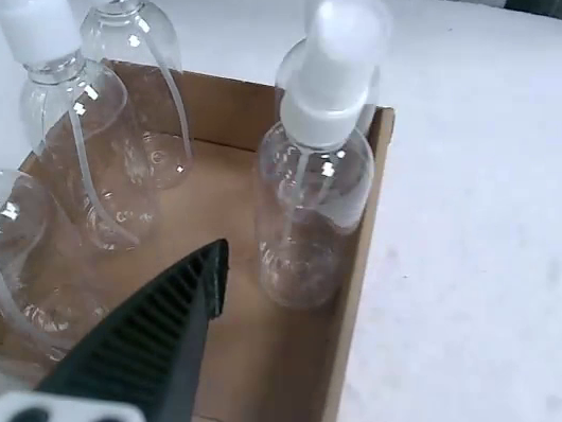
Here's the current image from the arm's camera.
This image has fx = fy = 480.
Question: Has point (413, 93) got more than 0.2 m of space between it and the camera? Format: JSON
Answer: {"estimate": true}

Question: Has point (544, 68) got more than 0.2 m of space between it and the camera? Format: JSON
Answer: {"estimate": true}

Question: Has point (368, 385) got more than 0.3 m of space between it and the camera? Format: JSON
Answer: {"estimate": false}

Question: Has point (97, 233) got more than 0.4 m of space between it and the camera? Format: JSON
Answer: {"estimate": false}

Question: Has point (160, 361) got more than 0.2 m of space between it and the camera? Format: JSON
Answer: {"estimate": false}

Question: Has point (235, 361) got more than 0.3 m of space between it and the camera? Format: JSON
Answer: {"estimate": false}

